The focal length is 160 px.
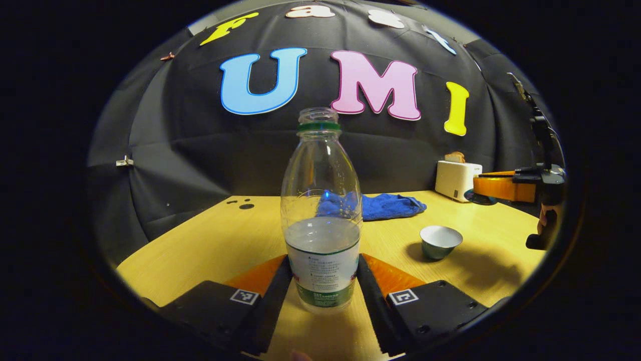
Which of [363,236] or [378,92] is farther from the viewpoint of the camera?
[378,92]

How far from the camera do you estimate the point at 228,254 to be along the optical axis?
0.241 metres

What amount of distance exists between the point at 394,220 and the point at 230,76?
77.6 cm

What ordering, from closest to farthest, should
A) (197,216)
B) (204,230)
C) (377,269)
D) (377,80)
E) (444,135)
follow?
(377,269) < (204,230) < (197,216) < (377,80) < (444,135)

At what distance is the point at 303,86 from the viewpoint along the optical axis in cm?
44.1

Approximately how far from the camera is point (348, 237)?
0.104 metres

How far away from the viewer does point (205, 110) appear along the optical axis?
43.5 centimetres

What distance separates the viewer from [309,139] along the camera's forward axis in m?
0.103

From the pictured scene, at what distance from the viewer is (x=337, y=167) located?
10.2cm

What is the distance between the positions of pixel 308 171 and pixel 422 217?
435mm

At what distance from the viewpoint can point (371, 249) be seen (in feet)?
0.901

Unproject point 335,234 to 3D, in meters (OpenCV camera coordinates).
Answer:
(0.007, 0.038, 0.102)

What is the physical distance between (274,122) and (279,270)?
1.661 feet

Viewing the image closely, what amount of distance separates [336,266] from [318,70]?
0.593m

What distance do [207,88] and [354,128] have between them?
24.17 inches

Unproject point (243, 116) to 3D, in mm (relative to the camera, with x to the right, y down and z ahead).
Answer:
(-282, -267, 466)

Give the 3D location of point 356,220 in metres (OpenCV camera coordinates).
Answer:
(0.022, 0.029, 0.108)

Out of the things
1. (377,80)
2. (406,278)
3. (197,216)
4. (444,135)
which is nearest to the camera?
(406,278)

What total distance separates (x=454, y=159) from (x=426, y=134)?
17.8cm

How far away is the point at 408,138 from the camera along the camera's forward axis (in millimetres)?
550

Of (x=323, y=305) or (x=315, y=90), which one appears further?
(x=315, y=90)

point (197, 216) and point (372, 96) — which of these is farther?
point (372, 96)

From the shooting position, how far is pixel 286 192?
10.6 centimetres
